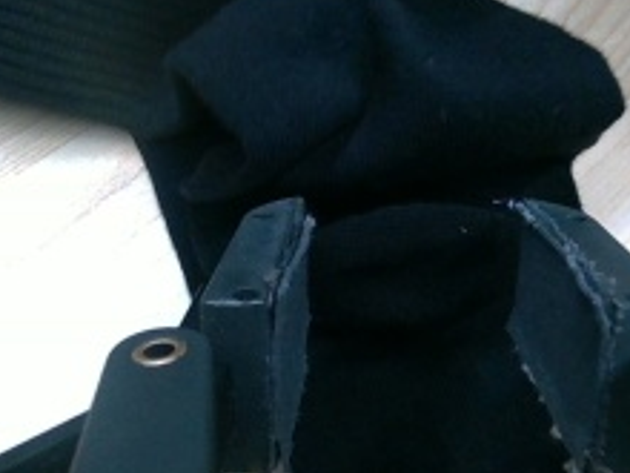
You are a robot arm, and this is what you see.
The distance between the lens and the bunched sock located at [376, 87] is 110 millimeters.
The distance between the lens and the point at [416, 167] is 112 millimeters.
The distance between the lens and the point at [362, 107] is 110 millimeters.
